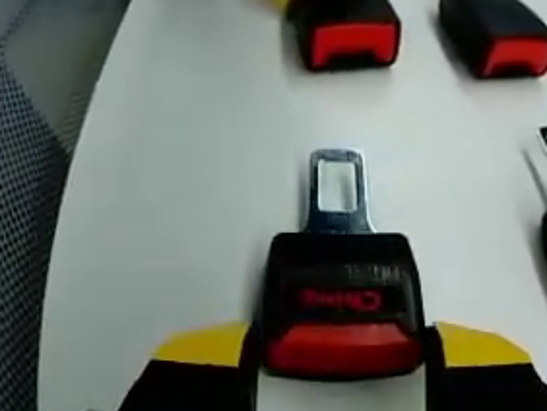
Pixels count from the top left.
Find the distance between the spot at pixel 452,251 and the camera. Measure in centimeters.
Around 15.3 cm.
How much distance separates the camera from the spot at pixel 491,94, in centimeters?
Around 19.5 cm.
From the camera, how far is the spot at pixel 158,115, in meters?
Around 0.198 m.
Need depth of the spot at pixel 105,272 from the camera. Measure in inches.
Around 6.2 in.
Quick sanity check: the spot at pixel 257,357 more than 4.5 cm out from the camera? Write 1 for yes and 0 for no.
1
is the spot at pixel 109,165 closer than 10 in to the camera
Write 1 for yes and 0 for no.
1
